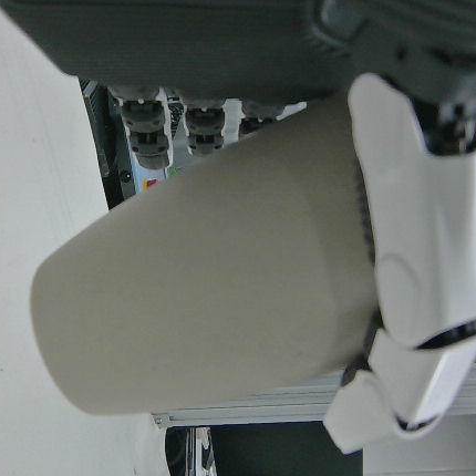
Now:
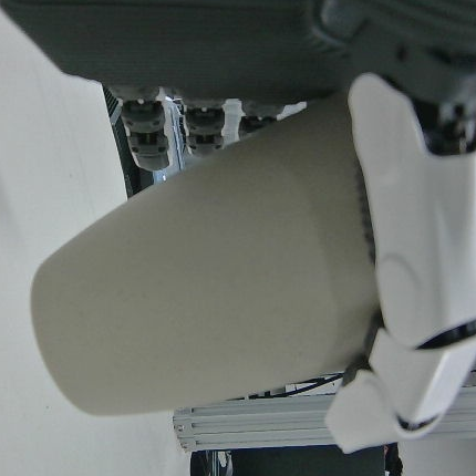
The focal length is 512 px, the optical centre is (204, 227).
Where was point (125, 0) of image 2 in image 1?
on the gripper
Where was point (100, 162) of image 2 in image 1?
[69, 130]
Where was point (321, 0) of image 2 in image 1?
on the gripper
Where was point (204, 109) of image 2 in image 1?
on the gripper
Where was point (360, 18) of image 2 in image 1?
on the gripper
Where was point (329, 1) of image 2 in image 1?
on the gripper
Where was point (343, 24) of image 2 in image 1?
on the gripper
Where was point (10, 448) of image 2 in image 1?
out of view
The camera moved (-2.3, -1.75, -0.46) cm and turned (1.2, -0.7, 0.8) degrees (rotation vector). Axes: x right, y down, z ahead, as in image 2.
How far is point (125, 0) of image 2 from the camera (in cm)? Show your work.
Match in image 1: it moves with the camera, so can't triangulate
Depth by eye ≈ 7.4 cm
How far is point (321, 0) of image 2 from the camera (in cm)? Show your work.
Match in image 1: it moves with the camera, so can't triangulate
Depth by eye ≈ 7.1 cm
